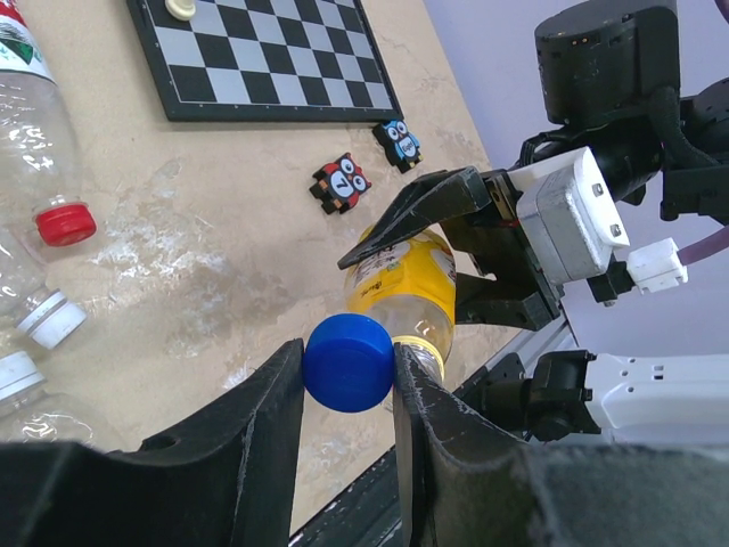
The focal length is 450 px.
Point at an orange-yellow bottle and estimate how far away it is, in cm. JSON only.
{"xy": [401, 287], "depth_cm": 21.8}
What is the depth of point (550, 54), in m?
0.242
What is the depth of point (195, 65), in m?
0.401
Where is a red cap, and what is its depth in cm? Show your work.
Position in the image: (66, 225)
Edges: (60, 206), (72, 243)
Size in the image = sqrt((72 - 60)^2 + (243 - 206)^2) = 39 px
True size: about 2.6 cm
Distance from the camera = focal length * true size / size in the image = 450 * 2.6 / 39 = 30.0 cm
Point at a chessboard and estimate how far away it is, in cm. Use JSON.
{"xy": [248, 59], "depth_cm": 44.2}
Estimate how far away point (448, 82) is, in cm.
73.5
